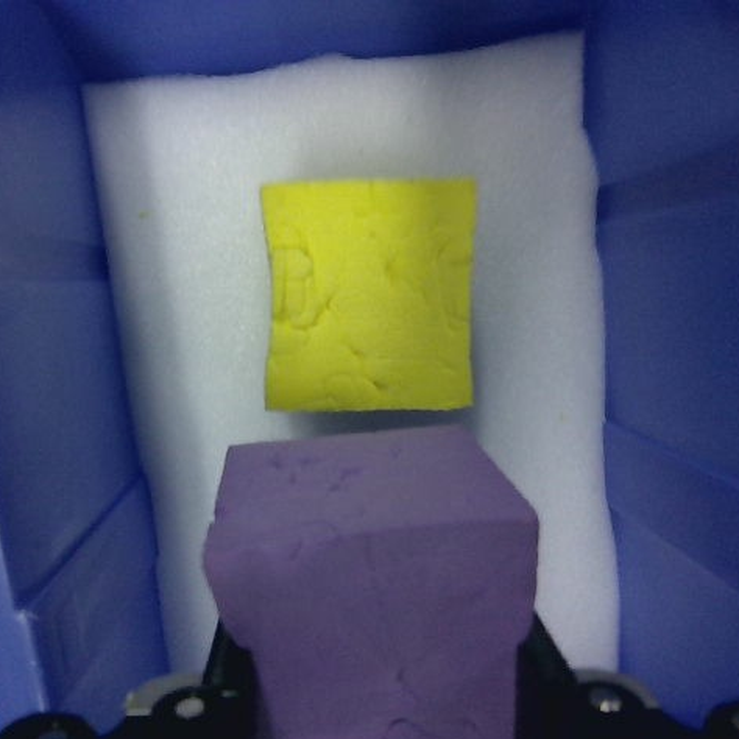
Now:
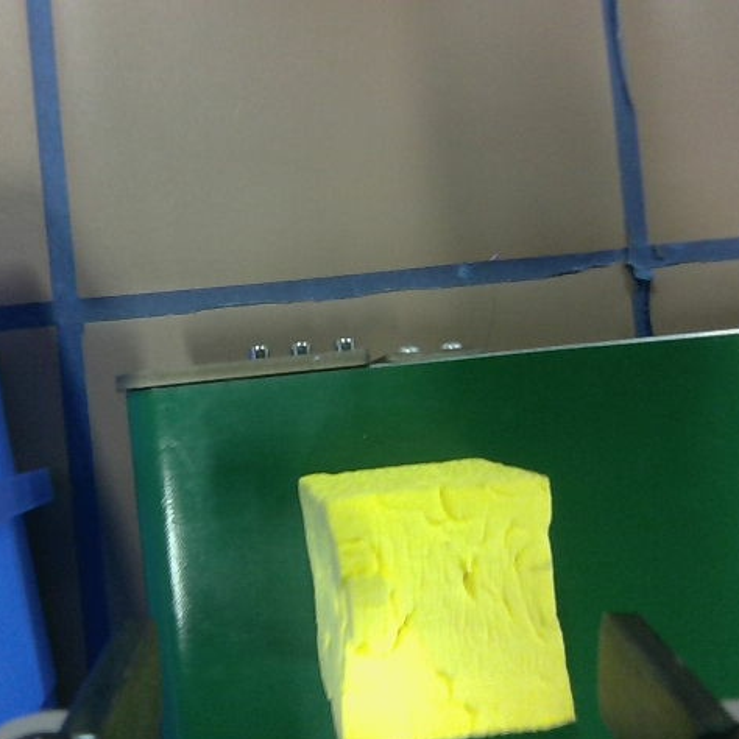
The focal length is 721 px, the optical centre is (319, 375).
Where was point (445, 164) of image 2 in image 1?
out of view
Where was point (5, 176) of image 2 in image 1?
out of view
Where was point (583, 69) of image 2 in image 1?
out of view
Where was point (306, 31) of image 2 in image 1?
out of view
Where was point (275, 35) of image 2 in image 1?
out of view
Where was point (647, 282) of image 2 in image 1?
out of view
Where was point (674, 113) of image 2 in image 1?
out of view
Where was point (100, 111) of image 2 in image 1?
out of view
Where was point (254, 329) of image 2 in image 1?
out of view
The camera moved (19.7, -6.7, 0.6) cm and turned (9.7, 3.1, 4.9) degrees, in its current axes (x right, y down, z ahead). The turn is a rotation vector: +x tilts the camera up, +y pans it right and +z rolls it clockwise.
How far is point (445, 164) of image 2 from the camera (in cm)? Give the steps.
Same point in image 1: out of view, so can't triangulate
Depth by eye ≈ 30.1 cm
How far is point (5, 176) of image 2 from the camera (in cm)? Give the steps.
Same point in image 1: out of view, so can't triangulate
Depth by eye ≈ 29.0 cm
